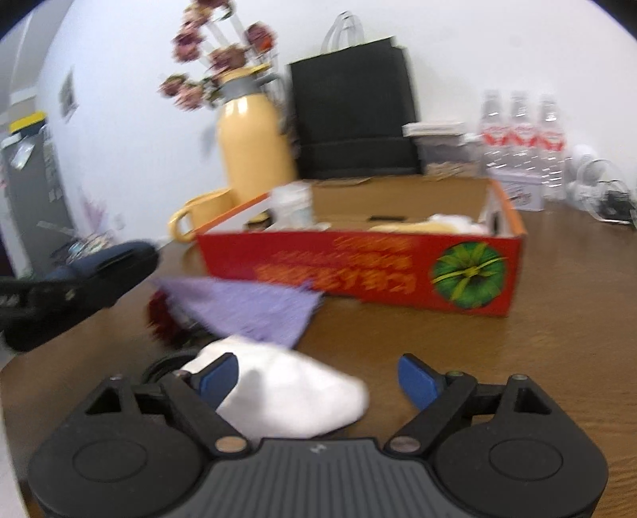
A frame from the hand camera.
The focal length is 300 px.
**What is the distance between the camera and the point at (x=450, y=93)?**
48.0cm

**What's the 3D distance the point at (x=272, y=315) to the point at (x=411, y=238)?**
13.0cm

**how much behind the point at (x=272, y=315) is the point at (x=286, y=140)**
26.6cm

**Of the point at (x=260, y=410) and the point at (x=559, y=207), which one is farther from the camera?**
The point at (x=559, y=207)

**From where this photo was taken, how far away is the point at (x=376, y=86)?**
45.3cm

